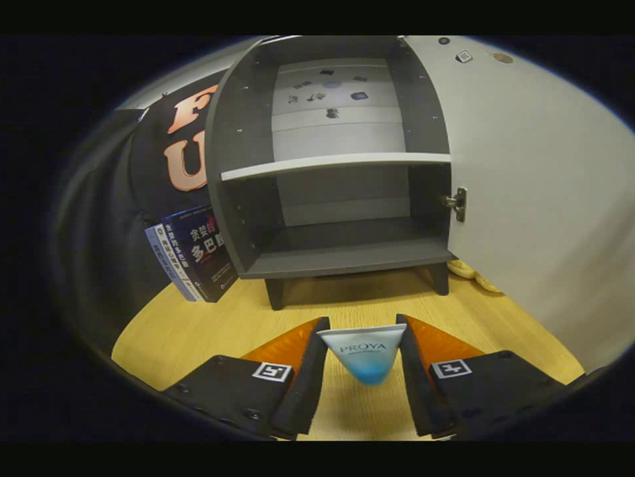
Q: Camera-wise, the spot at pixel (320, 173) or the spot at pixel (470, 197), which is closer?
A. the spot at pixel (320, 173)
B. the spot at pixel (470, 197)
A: B.
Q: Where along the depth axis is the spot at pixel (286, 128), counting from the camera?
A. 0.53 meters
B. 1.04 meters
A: A.
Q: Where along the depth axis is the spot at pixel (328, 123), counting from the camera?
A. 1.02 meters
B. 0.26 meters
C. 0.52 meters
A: C.
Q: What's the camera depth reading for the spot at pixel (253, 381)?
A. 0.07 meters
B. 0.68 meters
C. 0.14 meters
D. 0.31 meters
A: A.
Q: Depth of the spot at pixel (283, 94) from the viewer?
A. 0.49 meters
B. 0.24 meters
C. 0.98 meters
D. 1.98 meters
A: A.
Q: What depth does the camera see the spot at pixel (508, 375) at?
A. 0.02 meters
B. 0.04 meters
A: B.
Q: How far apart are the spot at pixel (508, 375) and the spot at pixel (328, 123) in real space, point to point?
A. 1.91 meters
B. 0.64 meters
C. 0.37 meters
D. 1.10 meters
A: B.
